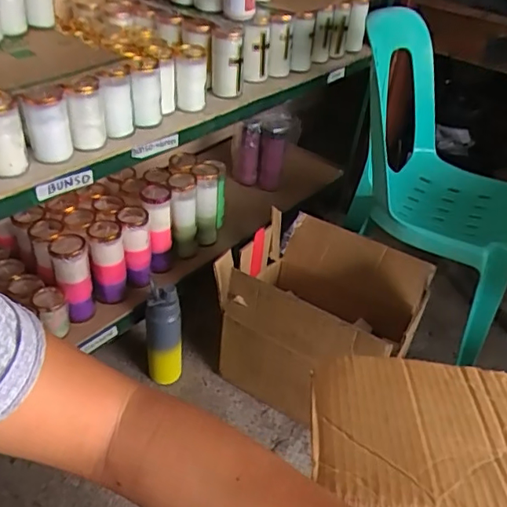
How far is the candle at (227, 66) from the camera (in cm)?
116.4
